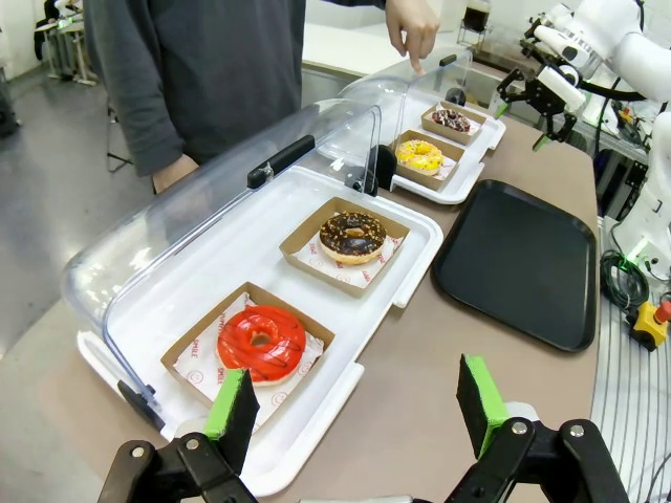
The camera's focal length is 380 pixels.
If the camera had to dodge the black tray @ x=516, y=259, which way should it dodge, left or right?
(a) right
(b) left
(b)
Panning a tight window horizontally from the red donut @ x=274, y=327 toward the yellow donut @ x=420, y=156: is that a pan to the left or right?
(a) right
(b) left
(a)
